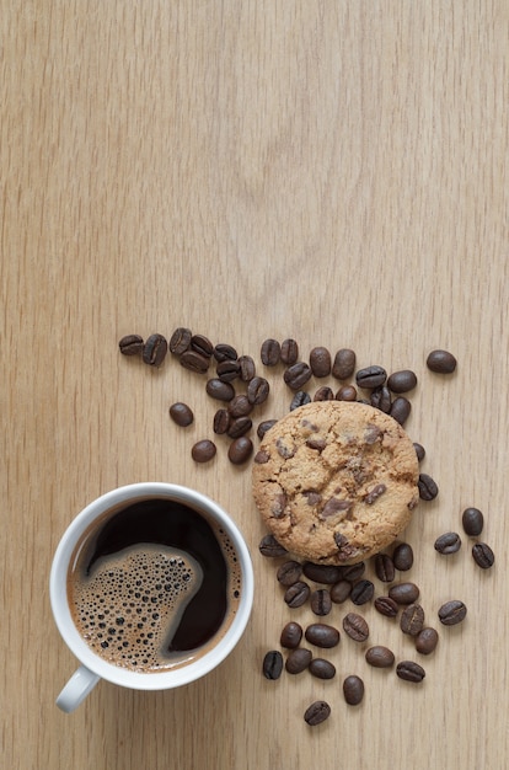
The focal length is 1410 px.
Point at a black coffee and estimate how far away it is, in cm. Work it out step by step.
Location: (154, 586)
Edge pixels: (84, 637), (224, 531)
Size in pixels = sqrt((224 - 84)^2 + (637 - 531)^2) = 176 px
True size ≈ 6.7 cm
Distance from the camera = focal length * true size / size in pixels = 1410 * 6.7 / 176 = 53.7 cm
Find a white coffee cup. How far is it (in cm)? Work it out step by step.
Location: (74, 635)
Edge pixels: (69, 711), (194, 492)
Size in pixels = sqrt((194 - 69)^2 + (711 - 492)^2) = 252 px
True size ≈ 9.4 cm
Distance from the camera = focal length * true size / size in pixels = 1410 * 9.4 / 252 = 52.6 cm
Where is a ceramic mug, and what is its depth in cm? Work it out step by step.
Location: (118, 566)
Edge pixels: (69, 711), (202, 495)
Size in pixels = sqrt((202 - 69)^2 + (711 - 495)^2) = 254 px
True size ≈ 9.7 cm
Distance from the camera = focal length * true size / size in pixels = 1410 * 9.7 / 254 = 53.8 cm
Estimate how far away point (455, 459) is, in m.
0.57
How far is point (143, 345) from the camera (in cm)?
56.9
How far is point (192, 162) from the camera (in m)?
0.57
